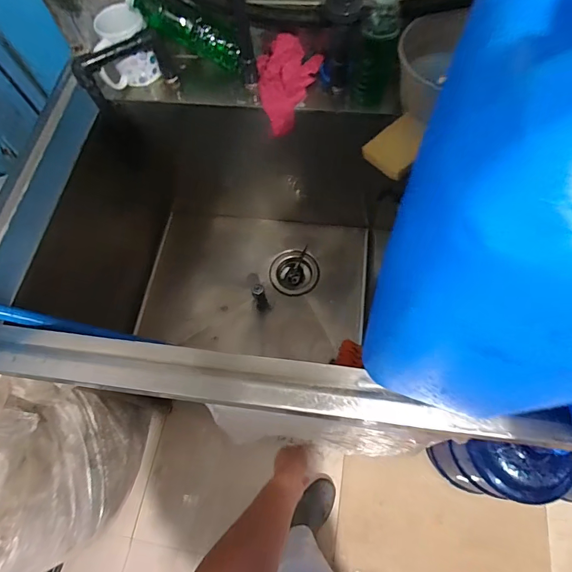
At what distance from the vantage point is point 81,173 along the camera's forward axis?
648 mm

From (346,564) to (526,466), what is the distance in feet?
1.987

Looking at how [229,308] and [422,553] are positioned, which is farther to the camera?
[422,553]

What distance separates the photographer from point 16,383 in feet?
2.286

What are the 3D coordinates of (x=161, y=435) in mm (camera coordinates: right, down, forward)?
(-408, 493, 1286)

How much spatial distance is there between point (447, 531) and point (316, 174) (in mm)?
1089

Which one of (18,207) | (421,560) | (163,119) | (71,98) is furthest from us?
(421,560)

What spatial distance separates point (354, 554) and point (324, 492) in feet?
0.652

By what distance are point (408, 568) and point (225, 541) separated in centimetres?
95.9

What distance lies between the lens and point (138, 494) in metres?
1.229

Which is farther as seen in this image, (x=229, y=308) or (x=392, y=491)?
(x=392, y=491)

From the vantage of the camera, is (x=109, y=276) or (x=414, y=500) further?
(x=414, y=500)

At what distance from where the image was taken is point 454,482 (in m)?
1.154

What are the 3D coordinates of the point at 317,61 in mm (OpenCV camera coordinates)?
(55, -389, 663)

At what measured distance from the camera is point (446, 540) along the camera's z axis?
1127 millimetres

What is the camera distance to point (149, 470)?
1255 mm

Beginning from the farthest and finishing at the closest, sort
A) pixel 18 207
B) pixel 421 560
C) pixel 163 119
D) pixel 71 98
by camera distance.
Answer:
pixel 421 560 > pixel 163 119 > pixel 71 98 > pixel 18 207

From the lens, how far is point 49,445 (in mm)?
777

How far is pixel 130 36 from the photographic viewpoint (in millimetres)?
625

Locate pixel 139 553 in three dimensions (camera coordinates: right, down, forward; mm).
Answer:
(-442, 811, 1189)

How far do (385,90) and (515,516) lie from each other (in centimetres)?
120.7

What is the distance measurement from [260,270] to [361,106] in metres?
0.430

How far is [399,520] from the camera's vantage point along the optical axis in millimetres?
1146
